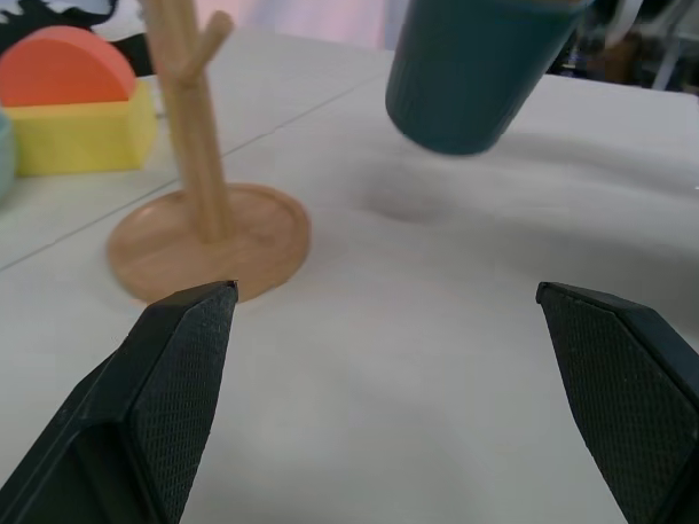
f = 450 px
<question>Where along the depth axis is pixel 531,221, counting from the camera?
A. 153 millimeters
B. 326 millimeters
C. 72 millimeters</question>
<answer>B</answer>
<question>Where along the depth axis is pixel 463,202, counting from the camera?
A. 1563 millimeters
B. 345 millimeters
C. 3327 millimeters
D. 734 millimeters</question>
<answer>B</answer>
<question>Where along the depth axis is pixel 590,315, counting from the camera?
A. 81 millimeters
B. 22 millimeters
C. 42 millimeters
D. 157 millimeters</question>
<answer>A</answer>
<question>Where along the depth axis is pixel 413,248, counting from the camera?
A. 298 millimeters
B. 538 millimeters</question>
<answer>A</answer>
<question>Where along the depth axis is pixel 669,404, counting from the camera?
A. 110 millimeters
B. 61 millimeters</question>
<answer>B</answer>
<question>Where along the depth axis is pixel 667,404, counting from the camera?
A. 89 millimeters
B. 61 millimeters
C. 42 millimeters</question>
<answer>B</answer>
